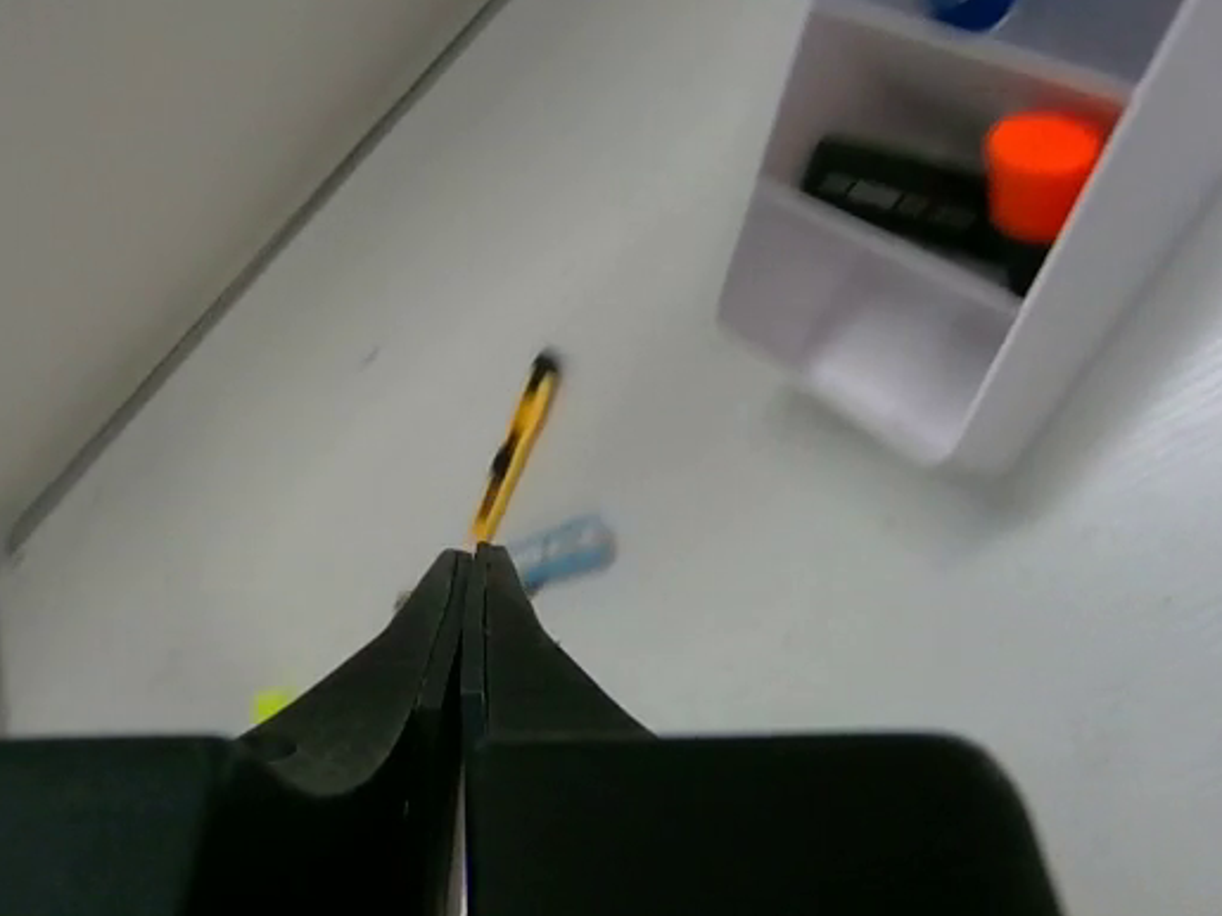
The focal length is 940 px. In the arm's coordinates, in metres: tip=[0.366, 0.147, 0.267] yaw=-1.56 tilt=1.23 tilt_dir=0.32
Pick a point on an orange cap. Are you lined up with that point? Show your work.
Orange cap: pixel (1040, 155)
Spot straight below the gripper: (957, 620)
Error right in the image ~ 0.066 m
Error up in the image ~ 0.105 m
Image right, in the arm's axes = (cos(yaw), sin(yaw)) = (cos(-1.56), sin(-1.56)) = (0.011, -1.000)
Image up, in the arm's axes = (-sin(yaw), cos(yaw)) = (1.000, 0.011)
Move = error right * image right + error up * image up = 0.066 * (0.011, -1.000) + 0.105 * (1.000, 0.011) = (0.106, -0.065) m
Goal = tip + move = (0.366, 0.147) + (0.106, -0.065) = (0.472, 0.082) m
Distance to move = sqrt(0.106**2 + (-0.065)**2) = 0.124 m
Lined up (within 0.02 m)? 0.124 >= 0.02, so no
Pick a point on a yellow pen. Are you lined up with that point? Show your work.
Yellow pen: pixel (535, 404)
Spot straight below the gripper: (957, 620)
Error right in the image ~ -0.175 m
Error up in the image ~ 0.110 m
Image right, in the arm's axes = (cos(yaw), sin(yaw)) = (cos(-1.56), sin(-1.56)) = (0.011, -1.000)
Image up, in the arm's axes = (-sin(yaw), cos(yaw)) = (1.000, 0.011)
Move = error right * image right + error up * image up = -0.175 * (0.011, -1.000) + 0.110 * (1.000, 0.011) = (0.108, 0.176) m
Goal = tip + move = (0.366, 0.147) + (0.108, 0.176) = (0.474, 0.323) m
Distance to move = sqrt(0.108**2 + 0.176**2) = 0.206 m
Lined up (within 0.02 m)? 0.206 >= 0.02, so no
